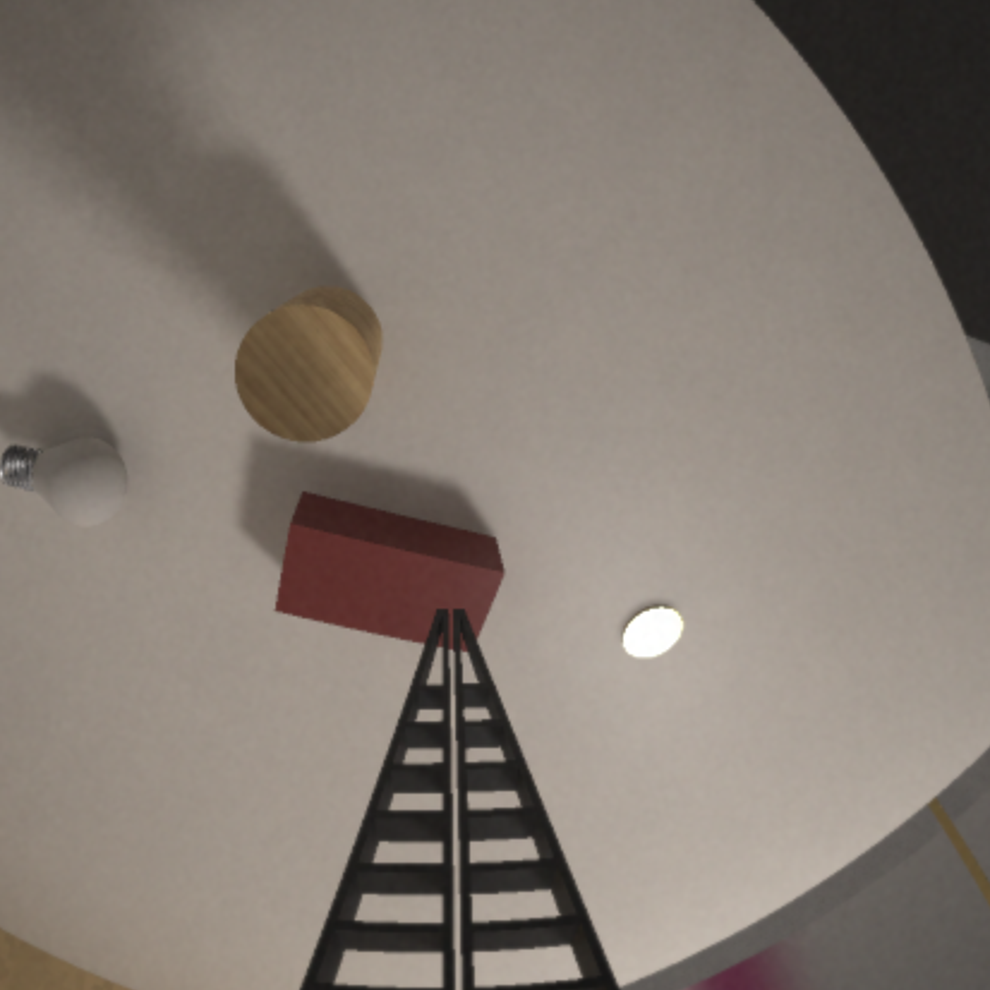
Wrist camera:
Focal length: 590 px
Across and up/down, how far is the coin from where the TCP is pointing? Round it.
right 0.08 metres, then down 0.05 metres

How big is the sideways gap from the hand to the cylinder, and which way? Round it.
left 0.03 metres

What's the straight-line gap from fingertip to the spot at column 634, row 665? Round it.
0.11 metres

